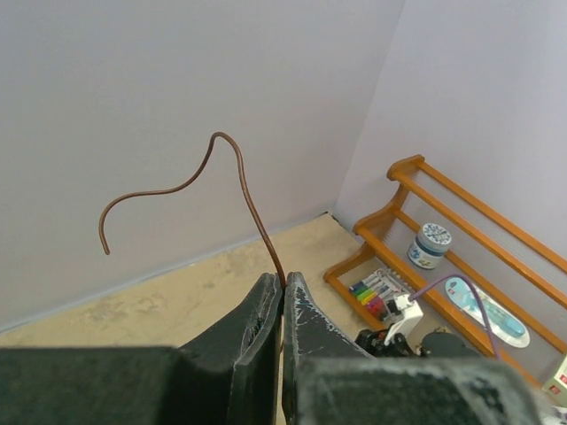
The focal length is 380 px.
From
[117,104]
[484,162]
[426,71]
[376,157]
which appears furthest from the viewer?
[376,157]

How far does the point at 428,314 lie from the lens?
841mm

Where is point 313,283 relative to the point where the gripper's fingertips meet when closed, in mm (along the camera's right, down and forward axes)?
(68, 136, 718)

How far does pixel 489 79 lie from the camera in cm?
66.9

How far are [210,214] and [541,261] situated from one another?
2.064 feet

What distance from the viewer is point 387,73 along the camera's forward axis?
841 mm

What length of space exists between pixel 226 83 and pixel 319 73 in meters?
0.203

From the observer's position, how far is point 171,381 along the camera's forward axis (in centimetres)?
3.3

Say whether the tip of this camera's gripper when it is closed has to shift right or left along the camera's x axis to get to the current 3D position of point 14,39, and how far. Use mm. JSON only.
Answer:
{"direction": "left", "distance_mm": 299}

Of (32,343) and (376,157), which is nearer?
(32,343)

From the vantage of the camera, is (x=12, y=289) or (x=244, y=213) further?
(x=244, y=213)

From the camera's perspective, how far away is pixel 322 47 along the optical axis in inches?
27.67

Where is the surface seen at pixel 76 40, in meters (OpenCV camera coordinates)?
(-0.250, -0.209, 0.473)

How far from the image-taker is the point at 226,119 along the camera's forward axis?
68.0cm

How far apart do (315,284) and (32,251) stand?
1.767ft

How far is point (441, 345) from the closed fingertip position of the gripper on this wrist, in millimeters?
403

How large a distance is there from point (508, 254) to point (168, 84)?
0.597m

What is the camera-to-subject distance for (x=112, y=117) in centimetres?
56.0

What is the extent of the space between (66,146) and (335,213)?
0.703 metres

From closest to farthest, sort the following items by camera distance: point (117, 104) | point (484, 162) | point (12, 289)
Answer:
point (117, 104)
point (12, 289)
point (484, 162)

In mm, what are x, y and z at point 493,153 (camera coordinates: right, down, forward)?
(396, -112, 697)

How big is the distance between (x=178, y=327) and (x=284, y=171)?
393mm

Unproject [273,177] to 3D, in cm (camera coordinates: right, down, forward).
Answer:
(-2.2, -7.8, 85.1)

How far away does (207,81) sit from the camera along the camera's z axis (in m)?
0.611

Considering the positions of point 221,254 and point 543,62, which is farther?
point 221,254

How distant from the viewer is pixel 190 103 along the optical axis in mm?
617

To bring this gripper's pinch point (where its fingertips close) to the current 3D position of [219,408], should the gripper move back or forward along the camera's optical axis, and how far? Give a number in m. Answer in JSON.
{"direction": "back", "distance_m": 0.099}
